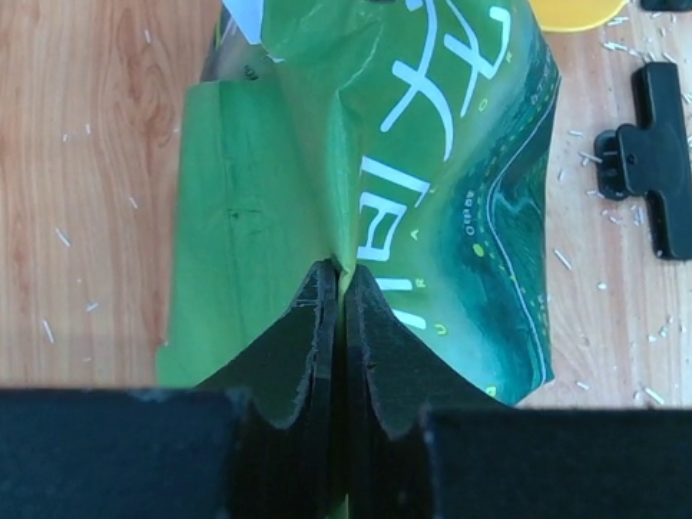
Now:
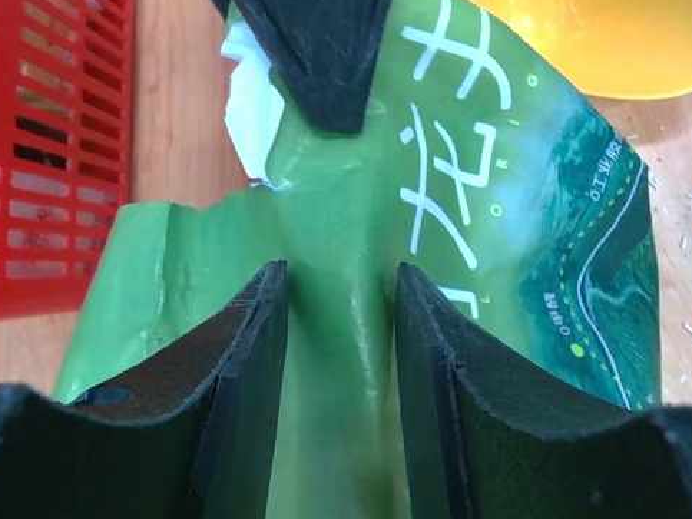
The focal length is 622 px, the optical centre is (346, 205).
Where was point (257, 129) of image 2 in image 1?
moved
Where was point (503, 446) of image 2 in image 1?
on the gripper
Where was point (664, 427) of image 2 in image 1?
on the gripper
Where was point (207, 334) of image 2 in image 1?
on the gripper
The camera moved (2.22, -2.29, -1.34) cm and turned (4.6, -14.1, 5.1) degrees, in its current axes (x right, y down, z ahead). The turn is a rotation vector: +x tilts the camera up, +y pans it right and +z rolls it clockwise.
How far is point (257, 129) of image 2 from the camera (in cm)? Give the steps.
In image 1: it moved, so can't triangulate
Depth by eye: about 15.2 cm
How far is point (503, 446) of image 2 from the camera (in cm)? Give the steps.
In image 1: it moves with the camera, so can't triangulate
Depth by eye: about 4.9 cm
